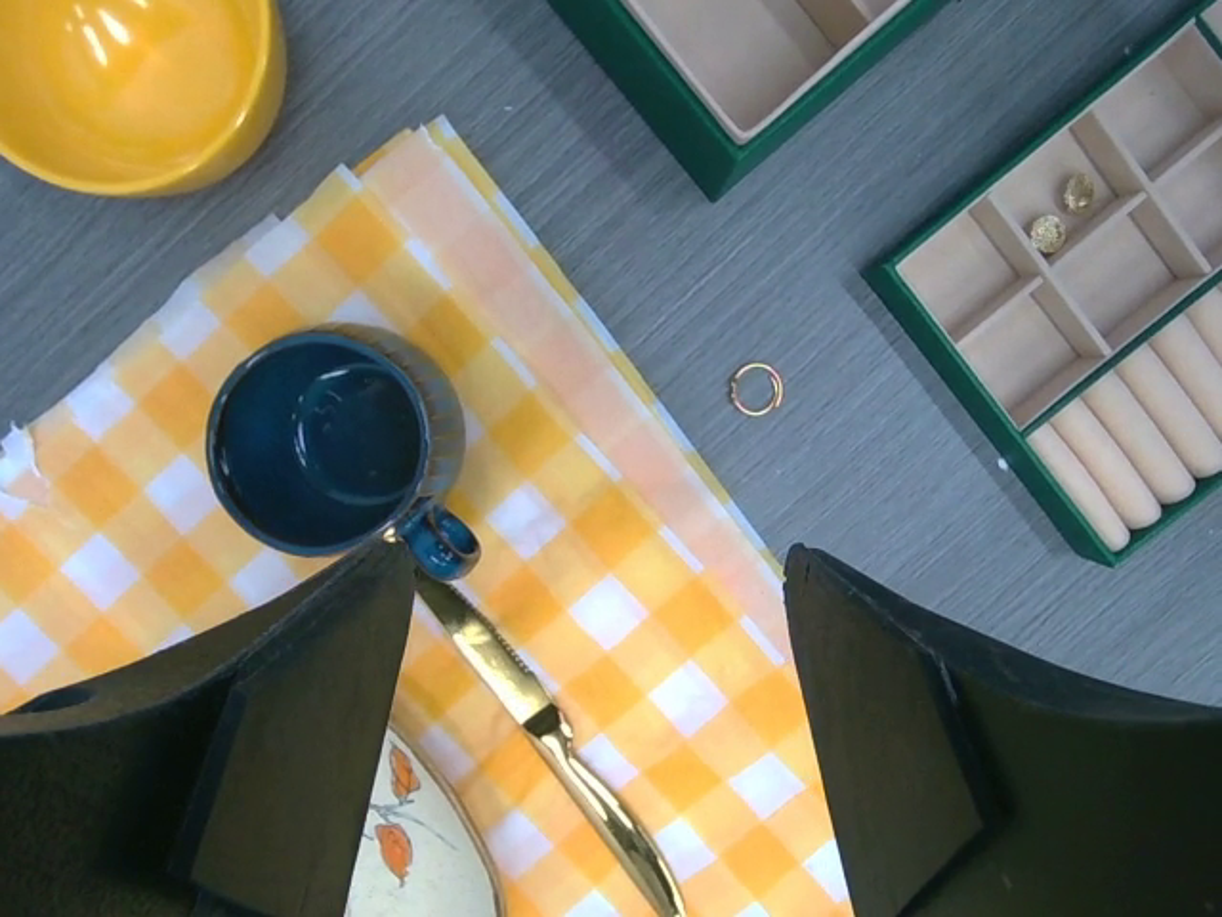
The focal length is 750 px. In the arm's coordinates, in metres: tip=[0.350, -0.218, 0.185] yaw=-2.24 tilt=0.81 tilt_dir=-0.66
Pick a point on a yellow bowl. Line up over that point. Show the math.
Yellow bowl: at (128, 96)
Going straight down, the gripper lands at: (603, 481)
Gap right in the image ≈ -0.180 m
Gap up in the image ≈ 0.148 m
Image right, in the arm's axes = (cos(yaw), sin(yaw)) = (cos(-2.24), sin(-2.24)) = (-0.620, -0.784)
Image up, in the arm's axes = (-sin(yaw), cos(yaw)) = (0.784, -0.620)
Move = gap right · image right + gap up · image up = -0.180 · (-0.620, -0.784) + 0.148 · (0.784, -0.620) = (0.228, 0.049) m
New position = tip + move = (0.350, -0.218) + (0.228, 0.049) = (0.578, -0.169) m
Distance to move = √(0.228² + 0.049²) = 0.233 m
Lined up before the move (within 0.02 m)? 0.233 ≥ 0.02, so no
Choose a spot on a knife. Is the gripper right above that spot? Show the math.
Knife: at (482, 644)
Going straight down, the gripper lands at: (603, 481)
Gap right in the image ≈ -0.052 m
Gap up in the image ≈ -0.070 m
Image right, in the arm's axes = (cos(yaw), sin(yaw)) = (cos(-2.24), sin(-2.24)) = (-0.620, -0.784)
Image up, in the arm's axes = (-sin(yaw), cos(yaw)) = (0.784, -0.620)
Move = gap right · image right + gap up · image up = -0.052 · (-0.620, -0.784) + (-0.070) · (0.784, -0.620) = (-0.023, 0.084) m
New position = tip + move = (0.350, -0.218) + (-0.023, 0.084) = (0.327, -0.134) m
Distance to move = √((-0.023)² + 0.084²) = 0.087 m
Lined up (within 0.02 m)? 0.087 ≥ 0.02, so no
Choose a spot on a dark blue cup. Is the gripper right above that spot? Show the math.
Dark blue cup: at (337, 434)
Going straight down, the gripper lands at: (603, 481)
Gap right in the image ≈ -0.110 m
Gap up in the image ≈ 0.019 m
Image right, in the arm's axes = (cos(yaw), sin(yaw)) = (cos(-2.24), sin(-2.24)) = (-0.620, -0.784)
Image up, in the arm's axes = (-sin(yaw), cos(yaw)) = (0.784, -0.620)
Move = gap right · image right + gap up · image up = -0.110 · (-0.620, -0.784) + 0.019 · (0.784, -0.620) = (0.083, 0.074) m
New position = tip + move = (0.350, -0.218) + (0.083, 0.074) = (0.433, -0.144) m
Distance to move = √(0.083² + 0.074²) = 0.111 m
Lined up (within 0.02 m)? 0.111 ≥ 0.02, so no
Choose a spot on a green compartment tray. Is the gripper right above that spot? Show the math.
Green compartment tray: at (1079, 352)
Going straight down, the gripper lands at: (603, 481)
Gap right in the image ≈ 0.194 m
Gap up in the image ≈ 0.053 m
Image right, in the arm's axes = (cos(yaw), sin(yaw)) = (cos(-2.24), sin(-2.24)) = (-0.620, -0.784)
Image up, in the arm's axes = (-sin(yaw), cos(yaw)) = (0.784, -0.620)
Move = gap right · image right + gap up · image up = 0.194 · (-0.620, -0.784) + 0.053 · (0.784, -0.620) = (-0.079, -0.185) m
New position = tip + move = (0.350, -0.218) + (-0.079, -0.185) = (0.271, -0.403) m
Distance to move = √((-0.079)² + (-0.185)²) = 0.201 m
Lined up (within 0.02 m)? 0.201 ≥ 0.02, so no
